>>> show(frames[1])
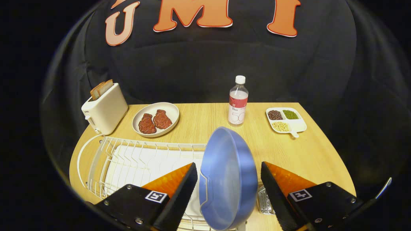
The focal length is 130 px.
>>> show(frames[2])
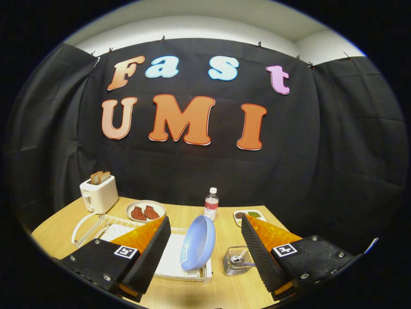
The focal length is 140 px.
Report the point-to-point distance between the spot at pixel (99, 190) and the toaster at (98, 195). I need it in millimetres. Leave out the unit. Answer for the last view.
27

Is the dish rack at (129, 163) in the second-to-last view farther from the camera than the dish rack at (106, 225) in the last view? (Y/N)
N

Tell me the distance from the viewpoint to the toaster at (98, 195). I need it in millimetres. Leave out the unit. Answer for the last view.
455

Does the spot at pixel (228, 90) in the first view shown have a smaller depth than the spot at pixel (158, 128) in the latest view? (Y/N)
Y

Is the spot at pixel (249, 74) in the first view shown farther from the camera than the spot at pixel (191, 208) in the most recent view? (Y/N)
N

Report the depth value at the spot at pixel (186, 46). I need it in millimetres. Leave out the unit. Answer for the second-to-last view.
485

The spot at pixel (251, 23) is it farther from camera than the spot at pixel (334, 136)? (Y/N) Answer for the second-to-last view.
N

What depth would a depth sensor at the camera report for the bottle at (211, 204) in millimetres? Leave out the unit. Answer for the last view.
542

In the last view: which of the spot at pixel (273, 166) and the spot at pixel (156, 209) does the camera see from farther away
spot at pixel (273, 166)

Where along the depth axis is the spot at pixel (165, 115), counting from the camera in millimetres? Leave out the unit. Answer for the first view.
488

